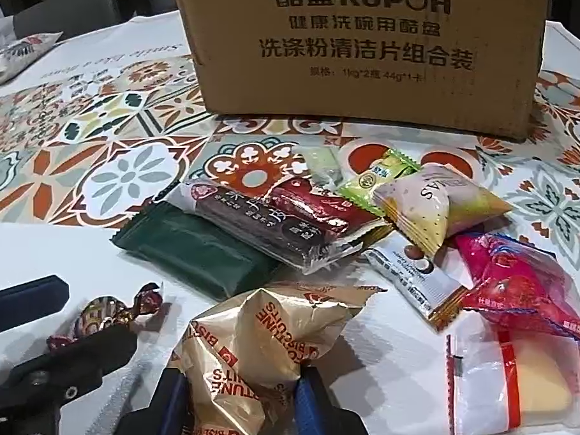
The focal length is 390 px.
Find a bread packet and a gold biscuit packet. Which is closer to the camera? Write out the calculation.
Bread packet: pixel (433, 203), depth ≈ 15.2 cm
Gold biscuit packet: pixel (242, 353), depth ≈ 11.0 cm
Comparison: 11.0 < 15.2
Closer: gold biscuit packet
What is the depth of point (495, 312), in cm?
11.4
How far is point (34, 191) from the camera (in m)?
0.276
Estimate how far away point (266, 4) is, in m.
0.195
